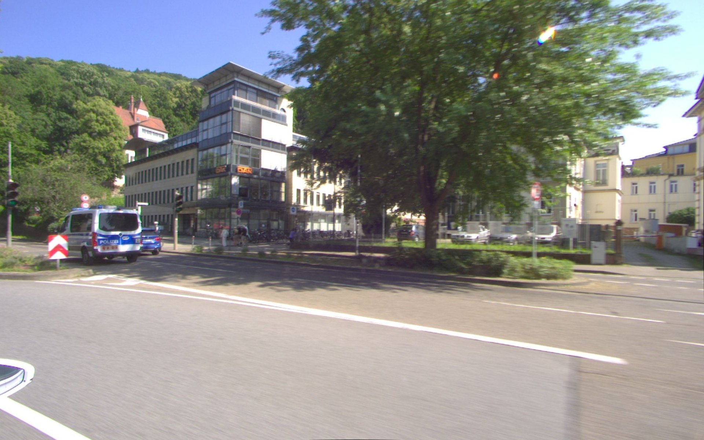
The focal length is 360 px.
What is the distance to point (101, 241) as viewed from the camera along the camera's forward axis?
14788 mm

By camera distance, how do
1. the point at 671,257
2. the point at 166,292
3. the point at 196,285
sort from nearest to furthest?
the point at 166,292
the point at 196,285
the point at 671,257

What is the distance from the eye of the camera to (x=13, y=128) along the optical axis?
72201 mm

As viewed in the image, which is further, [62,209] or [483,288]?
[62,209]

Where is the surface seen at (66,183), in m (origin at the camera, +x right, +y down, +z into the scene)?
(-29.06, -4.26, 36.60)

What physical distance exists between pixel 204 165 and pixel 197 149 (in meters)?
3.35

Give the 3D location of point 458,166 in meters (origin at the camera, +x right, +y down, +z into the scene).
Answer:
(3.53, -1.93, 11.92)

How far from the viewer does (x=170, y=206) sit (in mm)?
49230

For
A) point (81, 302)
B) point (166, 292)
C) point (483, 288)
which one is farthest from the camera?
point (483, 288)

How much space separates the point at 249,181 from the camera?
41.3 meters

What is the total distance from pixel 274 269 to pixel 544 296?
30.9ft

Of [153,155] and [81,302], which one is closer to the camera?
[81,302]

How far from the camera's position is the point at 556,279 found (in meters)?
11.3

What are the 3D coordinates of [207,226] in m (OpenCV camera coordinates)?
(-16.60, 0.01, 41.15)

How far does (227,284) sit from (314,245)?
16.1 meters

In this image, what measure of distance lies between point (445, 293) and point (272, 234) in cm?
2908

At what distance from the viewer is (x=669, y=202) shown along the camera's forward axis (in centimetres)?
5051

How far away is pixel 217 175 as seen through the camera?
39.7 metres

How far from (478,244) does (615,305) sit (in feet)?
50.2

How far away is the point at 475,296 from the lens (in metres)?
9.04

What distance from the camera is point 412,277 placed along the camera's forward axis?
12745mm

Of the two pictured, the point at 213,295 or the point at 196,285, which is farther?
the point at 196,285

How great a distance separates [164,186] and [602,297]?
53144 mm
